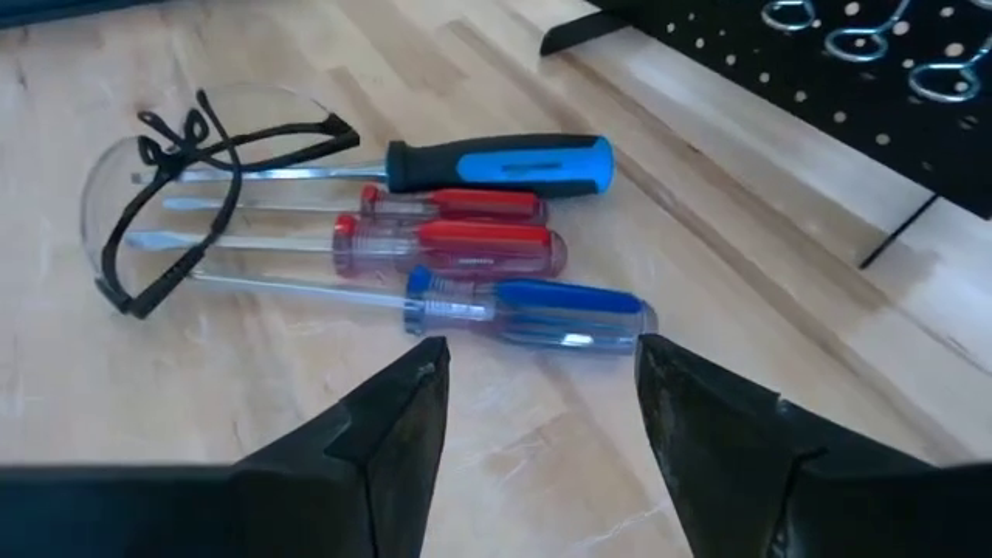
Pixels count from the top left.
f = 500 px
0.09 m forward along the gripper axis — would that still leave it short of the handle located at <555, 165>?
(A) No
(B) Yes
(B)
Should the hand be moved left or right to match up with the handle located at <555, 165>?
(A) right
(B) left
(A)
